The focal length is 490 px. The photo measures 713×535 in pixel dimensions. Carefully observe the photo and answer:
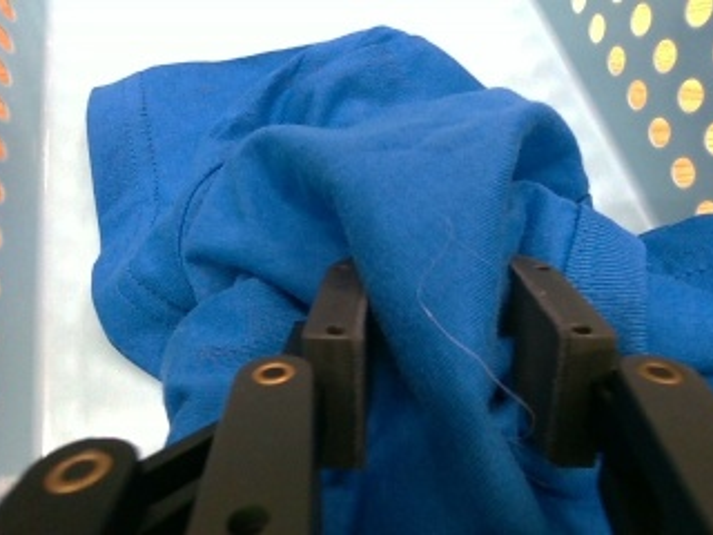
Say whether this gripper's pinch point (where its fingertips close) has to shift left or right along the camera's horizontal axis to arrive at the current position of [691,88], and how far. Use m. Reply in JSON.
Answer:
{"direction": "right", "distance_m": 0.075}

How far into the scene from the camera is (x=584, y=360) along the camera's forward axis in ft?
0.230

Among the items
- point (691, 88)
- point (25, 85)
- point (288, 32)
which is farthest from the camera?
point (288, 32)

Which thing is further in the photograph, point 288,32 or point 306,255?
point 288,32

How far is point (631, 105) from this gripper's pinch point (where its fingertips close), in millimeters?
101

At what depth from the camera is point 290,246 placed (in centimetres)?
10.5

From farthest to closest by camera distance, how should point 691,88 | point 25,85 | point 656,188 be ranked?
1. point 25,85
2. point 656,188
3. point 691,88

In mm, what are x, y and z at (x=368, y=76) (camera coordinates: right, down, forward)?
(4, -60, 151)

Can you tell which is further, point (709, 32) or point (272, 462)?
point (709, 32)

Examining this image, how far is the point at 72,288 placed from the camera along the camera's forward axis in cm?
15.2

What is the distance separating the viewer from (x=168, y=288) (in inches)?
4.89

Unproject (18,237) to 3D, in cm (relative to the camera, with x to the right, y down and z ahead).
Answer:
(-9.8, -0.9, 14.7)

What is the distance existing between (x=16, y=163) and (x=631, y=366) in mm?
174

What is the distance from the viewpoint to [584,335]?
7.0 centimetres

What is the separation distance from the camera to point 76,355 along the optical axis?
0.470 feet

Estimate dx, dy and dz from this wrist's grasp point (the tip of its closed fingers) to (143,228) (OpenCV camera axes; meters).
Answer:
(-0.078, -0.019, 0.030)

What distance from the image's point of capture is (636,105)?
5.83 inches

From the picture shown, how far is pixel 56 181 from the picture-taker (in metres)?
0.167

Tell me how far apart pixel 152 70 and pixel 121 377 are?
107 mm

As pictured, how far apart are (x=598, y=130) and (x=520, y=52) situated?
45 mm

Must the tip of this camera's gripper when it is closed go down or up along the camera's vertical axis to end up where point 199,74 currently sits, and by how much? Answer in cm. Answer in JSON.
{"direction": "up", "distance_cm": 7.7}

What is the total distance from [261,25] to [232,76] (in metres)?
0.032

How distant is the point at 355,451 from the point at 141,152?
0.422ft

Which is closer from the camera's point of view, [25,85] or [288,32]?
[25,85]

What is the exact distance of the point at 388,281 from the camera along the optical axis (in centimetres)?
8.4

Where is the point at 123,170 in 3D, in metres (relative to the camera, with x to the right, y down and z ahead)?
(-0.074, -0.031, 0.160)
